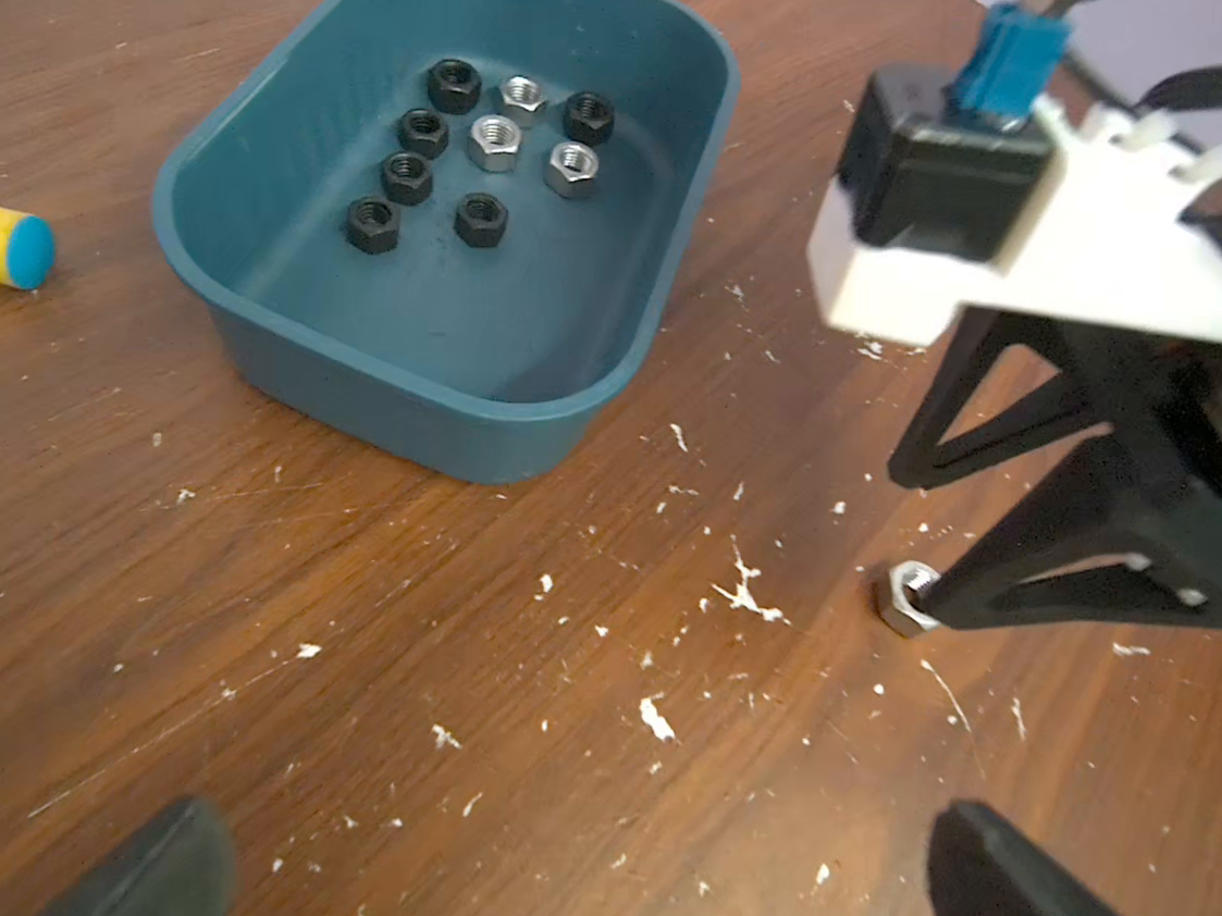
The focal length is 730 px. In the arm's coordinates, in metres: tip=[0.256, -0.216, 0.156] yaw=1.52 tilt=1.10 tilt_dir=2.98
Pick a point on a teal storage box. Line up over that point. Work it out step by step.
Teal storage box: pixel (403, 401)
Going straight down, the gripper lands at: (468, 895)
Offset right in the picture ≈ -0.033 m
Offset up in the picture ≈ 0.114 m
Picture right, in the arm's axes = (cos(yaw), sin(yaw)) = (cos(1.52), sin(1.52)) = (0.051, 0.999)
Picture up, in the arm's axes = (-sin(yaw), cos(yaw)) = (-0.999, 0.051)
Move = offset right × picture right + offset up × picture up = -0.033 × (0.051, 0.999) + 0.114 × (-0.999, 0.051) = (-0.116, -0.027) m
Target = tip + move = (0.256, -0.216) + (-0.116, -0.027) = (0.140, -0.243) m
Length of the move = √((-0.116)² + (-0.027)²) = 0.119 m
Lined up before the move (within 0.02 m)? 0.119 ≥ 0.02, so no
